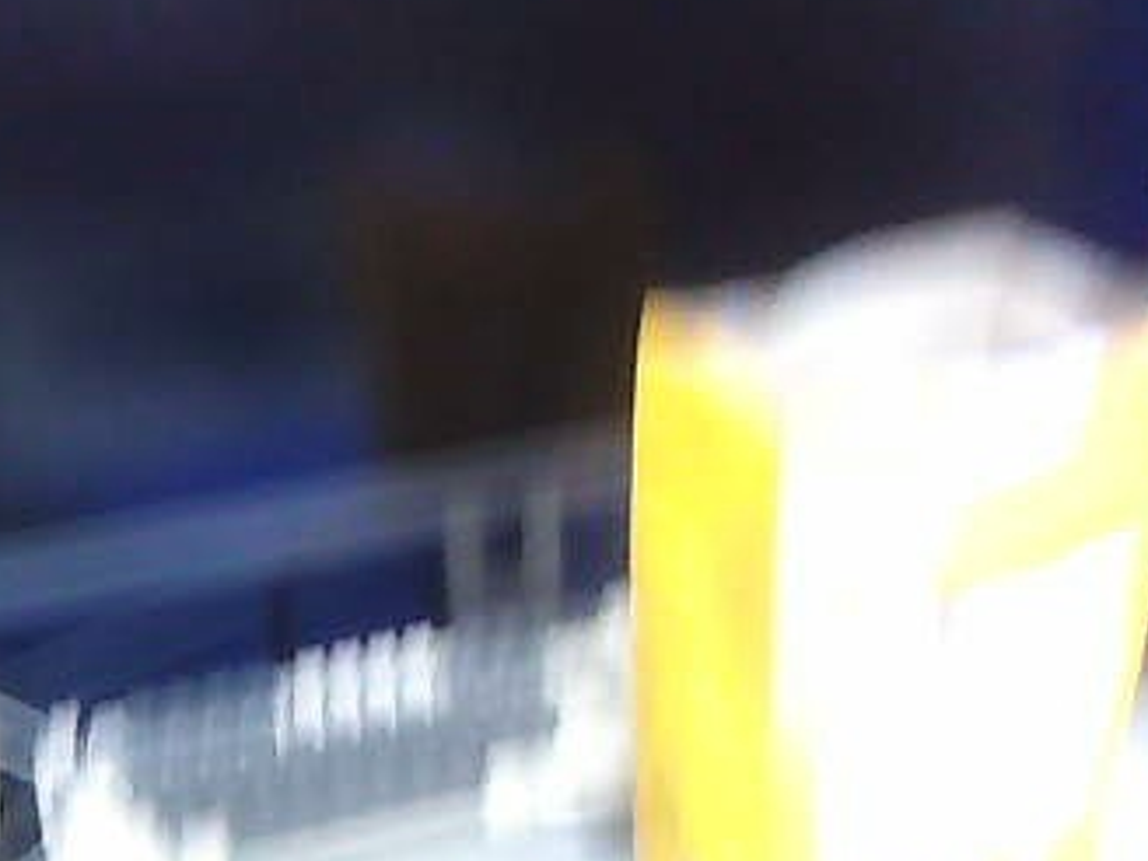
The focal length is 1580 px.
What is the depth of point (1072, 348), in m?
0.47
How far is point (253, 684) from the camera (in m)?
0.81
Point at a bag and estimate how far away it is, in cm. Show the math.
Location: (901, 652)
Endpoints: (632, 641), (1143, 661)
Size in the image = sqrt((1143 - 632)^2 + (661 - 641)^2) = 511 px
True size: about 17.0 cm
Distance from the camera = focal length * true size / size in the image = 1580 * 17.0 / 511 = 52.6 cm
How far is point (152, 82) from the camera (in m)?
0.60
